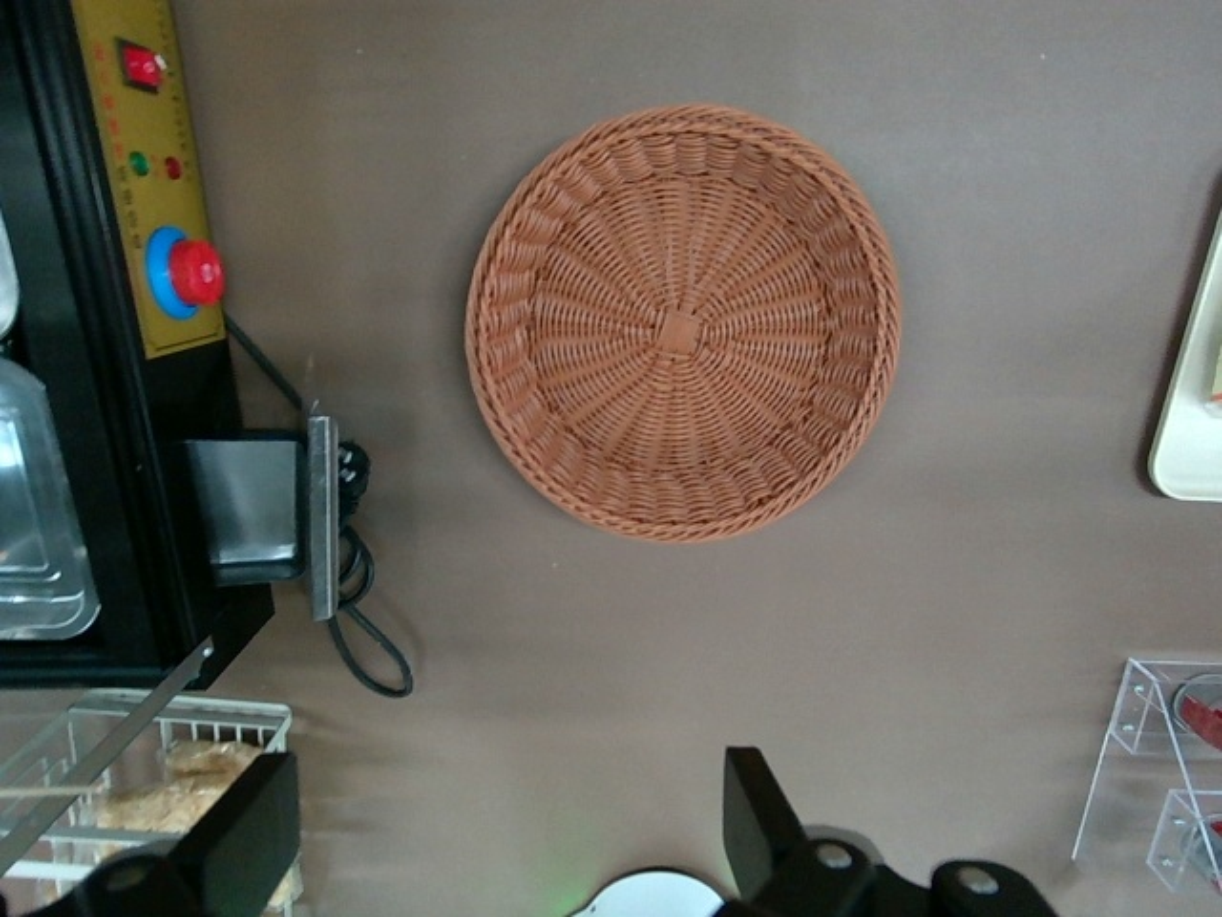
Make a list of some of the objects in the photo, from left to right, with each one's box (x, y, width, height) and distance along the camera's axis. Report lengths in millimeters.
clear plastic container: [0, 359, 99, 281], 458 mm
black machine: [0, 0, 273, 688], 422 mm
bread: [94, 739, 202, 170], 634 mm
brown wicker basket: [466, 107, 433, 434], 537 mm
clear acrylic stand: [1071, 659, 151, 237], 684 mm

